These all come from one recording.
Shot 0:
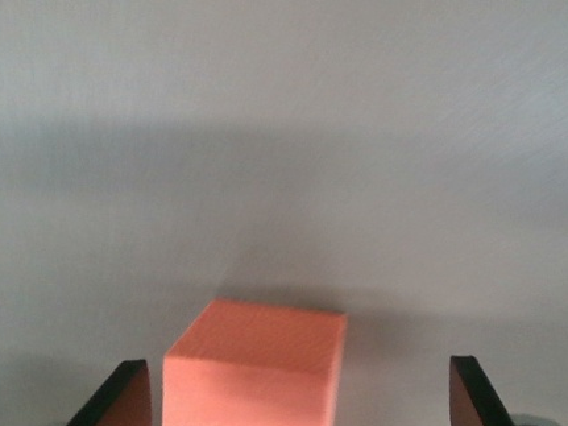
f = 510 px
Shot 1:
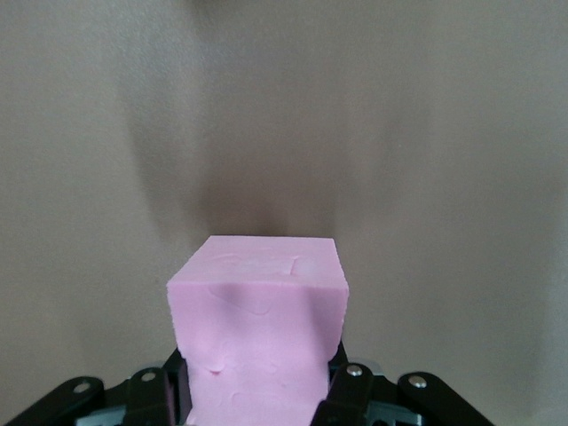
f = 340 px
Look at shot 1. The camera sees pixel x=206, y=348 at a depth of 0.12 metres.
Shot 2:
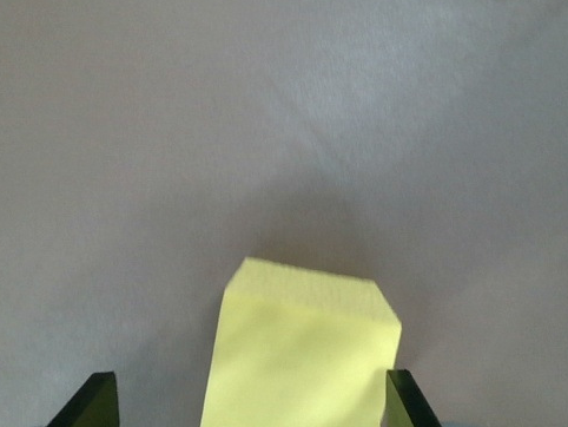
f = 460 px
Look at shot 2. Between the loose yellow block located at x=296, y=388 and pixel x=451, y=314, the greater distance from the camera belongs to pixel x=451, y=314.
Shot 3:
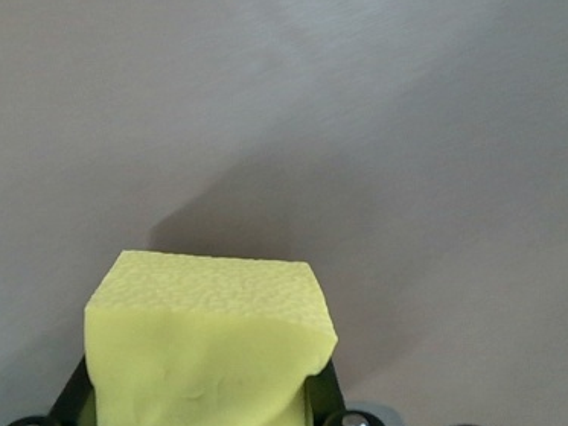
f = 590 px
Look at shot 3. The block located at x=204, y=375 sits 0.14 metres from the camera.
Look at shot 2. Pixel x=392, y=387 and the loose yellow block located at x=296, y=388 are 0.03 metres apart.
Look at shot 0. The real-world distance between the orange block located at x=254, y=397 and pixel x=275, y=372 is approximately 0.01 metres.
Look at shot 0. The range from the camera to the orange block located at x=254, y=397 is 0.17 metres.
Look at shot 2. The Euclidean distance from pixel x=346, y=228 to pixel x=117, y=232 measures 0.11 metres.
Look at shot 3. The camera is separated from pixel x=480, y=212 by 0.21 metres.
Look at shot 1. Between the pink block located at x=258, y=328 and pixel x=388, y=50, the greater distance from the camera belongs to pixel x=388, y=50.
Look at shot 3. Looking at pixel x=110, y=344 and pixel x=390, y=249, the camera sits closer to pixel x=110, y=344.
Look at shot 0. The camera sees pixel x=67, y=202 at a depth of 0.24 metres.
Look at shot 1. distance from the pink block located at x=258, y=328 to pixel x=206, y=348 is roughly 0.02 metres
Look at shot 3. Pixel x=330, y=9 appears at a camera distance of 0.20 metres.
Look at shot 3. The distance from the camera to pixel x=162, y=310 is 0.14 metres.
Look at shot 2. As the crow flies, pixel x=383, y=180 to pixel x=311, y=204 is 0.03 metres.
